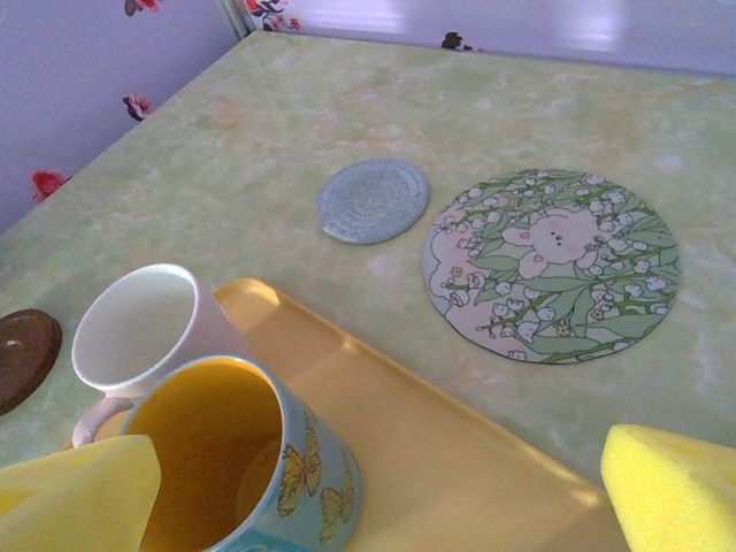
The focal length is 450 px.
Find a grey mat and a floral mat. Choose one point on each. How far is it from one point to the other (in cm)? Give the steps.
Grey mat: pixel (374, 201), depth ≈ 40.8 cm
Floral mat: pixel (551, 265), depth ≈ 32.8 cm
Gap across the image ≈ 14.2 cm
Depth gap = 40.8 - 32.8 = 8.0 cm
Straight-line distance = √(gap across the image² + depth gap²) = √(14.2² + 8.0²) = 16.3 cm
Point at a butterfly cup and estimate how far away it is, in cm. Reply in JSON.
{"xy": [231, 472], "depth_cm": 26.9}
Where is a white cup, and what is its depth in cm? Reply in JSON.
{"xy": [144, 328], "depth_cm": 29.1}
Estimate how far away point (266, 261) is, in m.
0.41
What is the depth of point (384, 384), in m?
0.30
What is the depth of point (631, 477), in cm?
8.4
